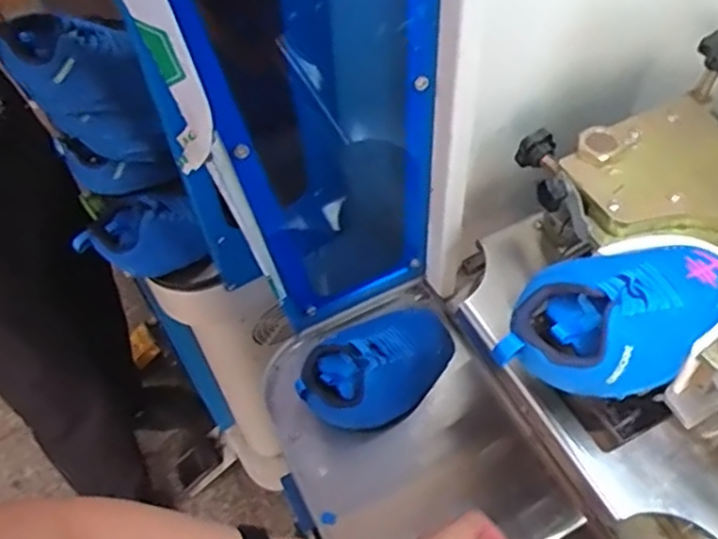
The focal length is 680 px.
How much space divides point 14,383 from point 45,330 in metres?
0.105

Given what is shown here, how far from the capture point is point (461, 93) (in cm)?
54.3

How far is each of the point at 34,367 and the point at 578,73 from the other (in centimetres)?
86.5

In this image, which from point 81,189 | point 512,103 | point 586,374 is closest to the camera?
point 586,374

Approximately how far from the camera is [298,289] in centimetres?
83.5

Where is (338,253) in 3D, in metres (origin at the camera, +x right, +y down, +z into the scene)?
(-0.026, -0.020, 0.861)

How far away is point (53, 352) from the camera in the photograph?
1.035 meters

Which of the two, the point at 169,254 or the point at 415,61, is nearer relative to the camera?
the point at 415,61

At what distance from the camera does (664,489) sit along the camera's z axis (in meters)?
0.494

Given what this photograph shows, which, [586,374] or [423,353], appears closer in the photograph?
[586,374]

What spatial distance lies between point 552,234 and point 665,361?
18.1 cm

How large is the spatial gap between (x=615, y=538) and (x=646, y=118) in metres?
0.375

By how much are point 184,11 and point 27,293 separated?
0.670m

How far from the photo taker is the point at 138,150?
80.8cm

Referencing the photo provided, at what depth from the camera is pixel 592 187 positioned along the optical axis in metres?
0.537

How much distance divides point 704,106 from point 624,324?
261 millimetres

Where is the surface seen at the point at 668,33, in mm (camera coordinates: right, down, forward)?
(284, -217, 624)

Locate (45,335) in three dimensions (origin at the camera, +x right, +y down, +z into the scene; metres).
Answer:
(-0.464, 0.098, 1.007)

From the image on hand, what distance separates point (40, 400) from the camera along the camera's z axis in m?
1.074

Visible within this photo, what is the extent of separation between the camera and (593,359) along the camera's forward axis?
0.447 meters

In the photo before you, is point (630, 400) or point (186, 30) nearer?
point (186, 30)

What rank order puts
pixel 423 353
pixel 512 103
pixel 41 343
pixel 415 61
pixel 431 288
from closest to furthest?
1. pixel 415 61
2. pixel 512 103
3. pixel 423 353
4. pixel 431 288
5. pixel 41 343

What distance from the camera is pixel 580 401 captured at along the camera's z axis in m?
0.565
